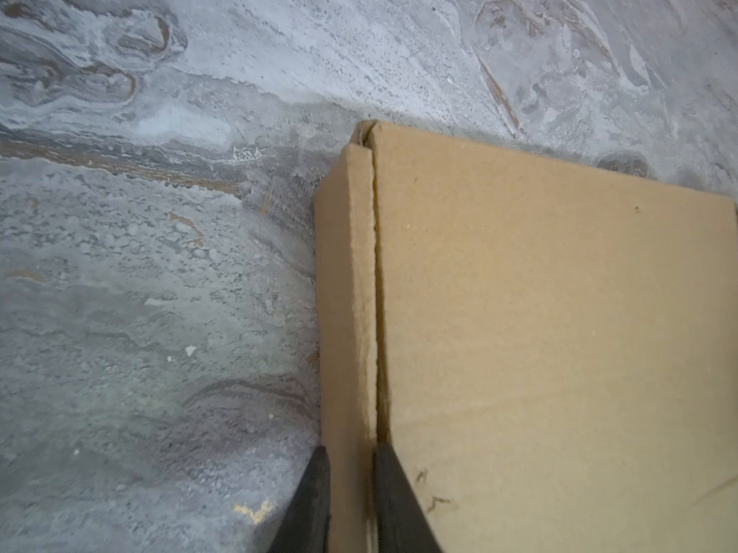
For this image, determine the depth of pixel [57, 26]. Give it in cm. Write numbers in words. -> Eleven centimetres
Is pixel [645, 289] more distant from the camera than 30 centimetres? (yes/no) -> No
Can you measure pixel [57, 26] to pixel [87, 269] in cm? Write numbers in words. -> Eight centimetres
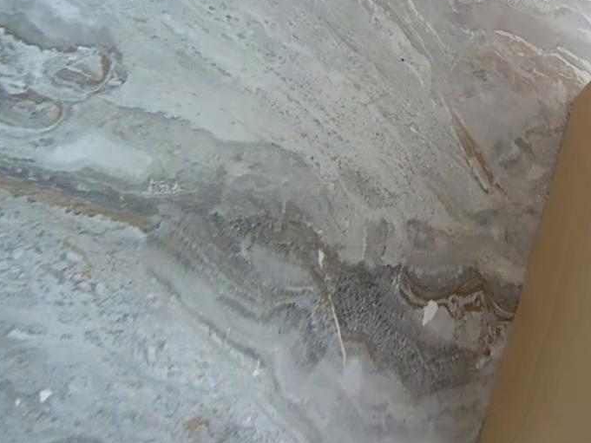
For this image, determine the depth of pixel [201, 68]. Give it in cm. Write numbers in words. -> Twenty-nine centimetres
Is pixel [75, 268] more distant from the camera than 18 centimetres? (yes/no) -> Yes
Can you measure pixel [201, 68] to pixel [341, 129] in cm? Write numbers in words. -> Seven centimetres
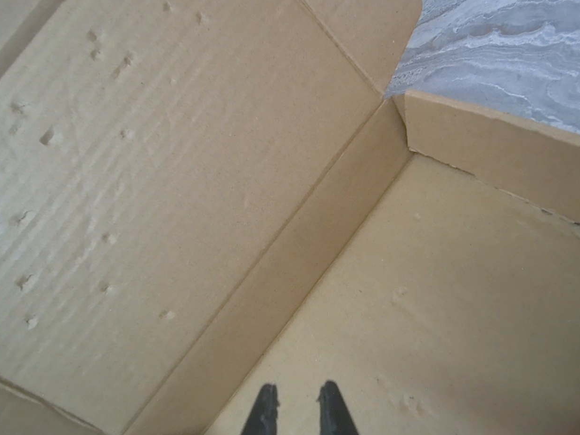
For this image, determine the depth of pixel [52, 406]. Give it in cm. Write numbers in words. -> Seventeen centimetres
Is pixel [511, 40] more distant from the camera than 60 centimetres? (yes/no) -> No
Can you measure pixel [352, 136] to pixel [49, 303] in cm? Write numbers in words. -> Eighteen centimetres
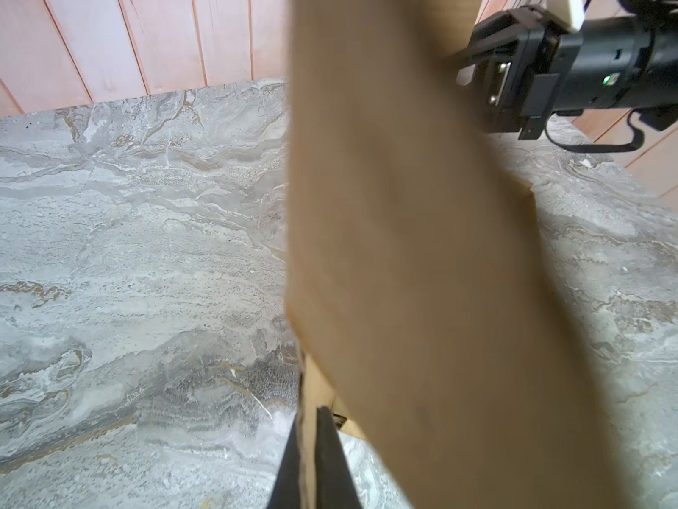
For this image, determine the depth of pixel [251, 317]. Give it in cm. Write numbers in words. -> Twenty-five centimetres
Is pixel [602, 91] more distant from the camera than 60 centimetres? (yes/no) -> No
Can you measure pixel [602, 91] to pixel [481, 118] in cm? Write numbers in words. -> Eight centimetres
